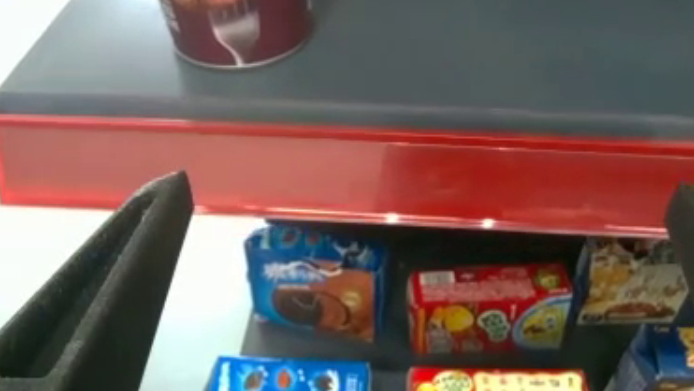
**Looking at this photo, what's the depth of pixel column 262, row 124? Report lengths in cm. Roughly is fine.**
~25 centimeters.

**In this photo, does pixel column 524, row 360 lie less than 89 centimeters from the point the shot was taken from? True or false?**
True.

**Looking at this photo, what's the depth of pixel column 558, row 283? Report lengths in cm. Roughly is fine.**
~56 centimeters.

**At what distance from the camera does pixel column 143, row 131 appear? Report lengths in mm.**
~253 millimeters.

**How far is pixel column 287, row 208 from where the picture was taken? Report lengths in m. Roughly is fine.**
~0.26 meters.

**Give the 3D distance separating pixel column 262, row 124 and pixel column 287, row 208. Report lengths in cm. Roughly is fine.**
~4 centimeters.

